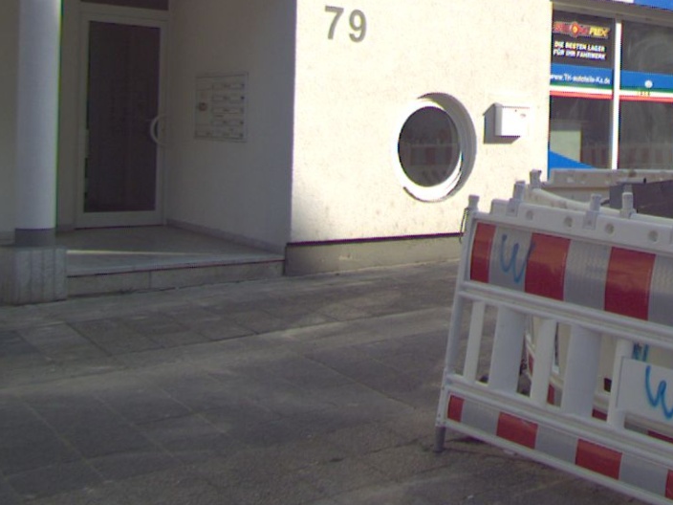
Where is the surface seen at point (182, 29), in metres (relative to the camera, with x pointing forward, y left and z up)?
(10.00, 1.56, 2.20)

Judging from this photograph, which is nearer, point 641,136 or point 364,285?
point 364,285

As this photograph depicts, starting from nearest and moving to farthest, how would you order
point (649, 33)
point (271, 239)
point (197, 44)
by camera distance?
point (271, 239)
point (197, 44)
point (649, 33)

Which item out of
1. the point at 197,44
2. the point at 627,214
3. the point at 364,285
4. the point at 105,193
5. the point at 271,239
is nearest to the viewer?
the point at 627,214

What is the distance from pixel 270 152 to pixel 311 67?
84cm

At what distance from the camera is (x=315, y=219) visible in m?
8.23

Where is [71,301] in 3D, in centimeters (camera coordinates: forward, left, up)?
(719, 181, -31)

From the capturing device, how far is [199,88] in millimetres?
9619

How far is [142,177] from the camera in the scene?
11.2 metres

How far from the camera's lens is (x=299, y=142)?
26.4 ft

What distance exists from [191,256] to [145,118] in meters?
2.82

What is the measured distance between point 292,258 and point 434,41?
2.32 m

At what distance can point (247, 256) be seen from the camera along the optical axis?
8.00 meters

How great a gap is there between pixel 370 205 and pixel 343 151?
0.53m

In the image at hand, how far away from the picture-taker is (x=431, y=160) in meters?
10.7

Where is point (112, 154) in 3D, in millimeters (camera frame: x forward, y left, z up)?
(12457, 2717, 1194)

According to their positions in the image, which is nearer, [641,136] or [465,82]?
[465,82]

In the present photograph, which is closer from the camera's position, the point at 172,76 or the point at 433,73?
the point at 433,73

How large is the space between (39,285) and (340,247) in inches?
96.0

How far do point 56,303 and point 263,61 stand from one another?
266 centimetres

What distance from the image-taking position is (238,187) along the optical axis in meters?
9.01

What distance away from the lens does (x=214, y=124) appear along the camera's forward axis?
9.38m

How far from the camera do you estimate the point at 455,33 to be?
8.75 m
